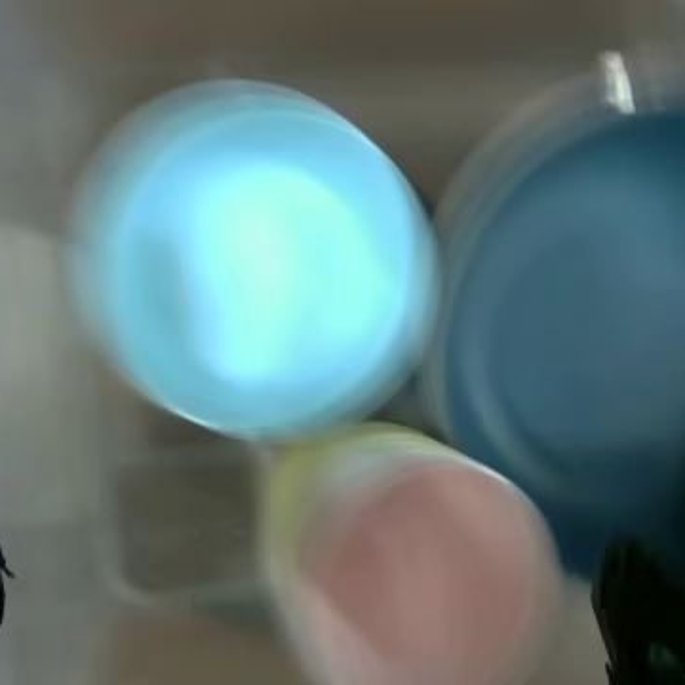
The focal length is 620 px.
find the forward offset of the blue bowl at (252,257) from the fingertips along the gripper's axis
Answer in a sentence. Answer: The blue bowl at (252,257) is 7 inches ahead.
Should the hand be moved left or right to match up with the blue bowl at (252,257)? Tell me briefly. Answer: Left, I think.
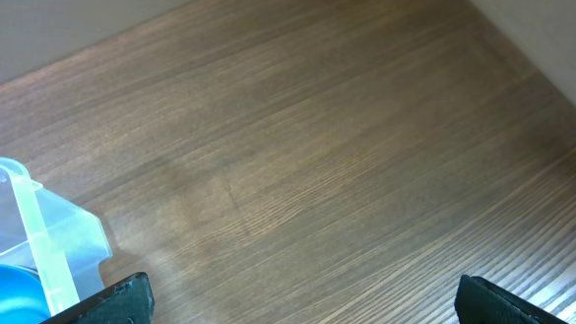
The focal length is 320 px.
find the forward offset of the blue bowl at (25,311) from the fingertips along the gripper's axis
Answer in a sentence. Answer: The blue bowl is 6 inches ahead.
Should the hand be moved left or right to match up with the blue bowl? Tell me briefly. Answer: Left, I think.
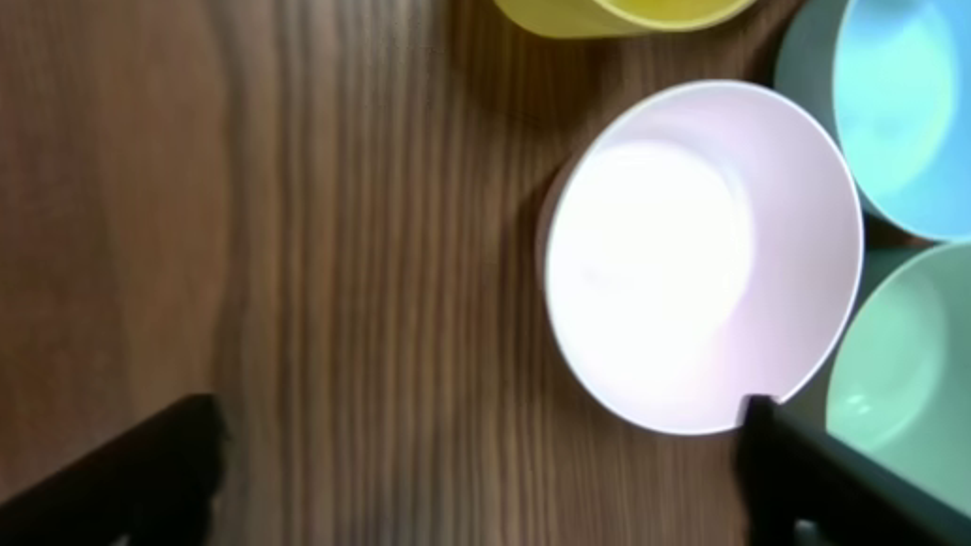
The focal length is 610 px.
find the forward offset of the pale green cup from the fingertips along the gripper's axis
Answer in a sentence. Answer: The pale green cup is 6 inches ahead.
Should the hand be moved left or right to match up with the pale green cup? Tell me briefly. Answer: Right, I think.
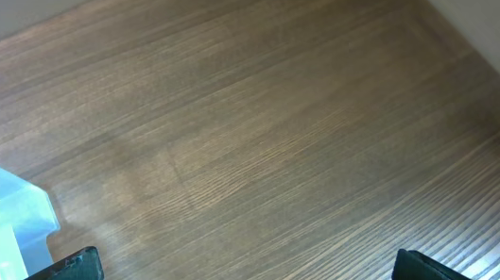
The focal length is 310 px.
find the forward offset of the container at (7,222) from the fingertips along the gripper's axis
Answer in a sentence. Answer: The container at (7,222) is 6 inches ahead.
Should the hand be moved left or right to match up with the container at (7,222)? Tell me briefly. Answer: Left, I think.
